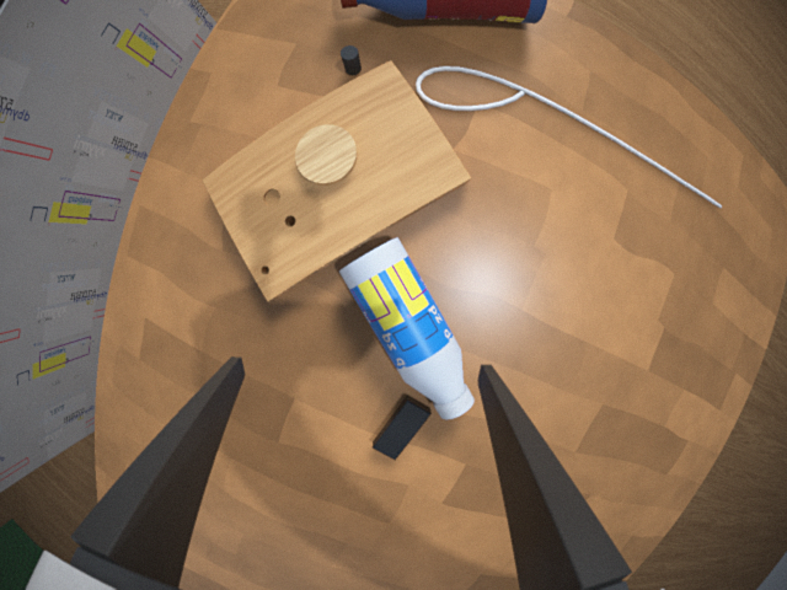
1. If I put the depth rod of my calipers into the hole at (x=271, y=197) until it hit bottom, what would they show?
0.003 m
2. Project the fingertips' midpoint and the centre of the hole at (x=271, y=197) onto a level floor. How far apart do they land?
0.121 m
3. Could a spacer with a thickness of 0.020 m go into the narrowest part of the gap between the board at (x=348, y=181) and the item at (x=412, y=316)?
no
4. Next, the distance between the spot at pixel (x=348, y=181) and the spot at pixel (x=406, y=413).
0.189 m
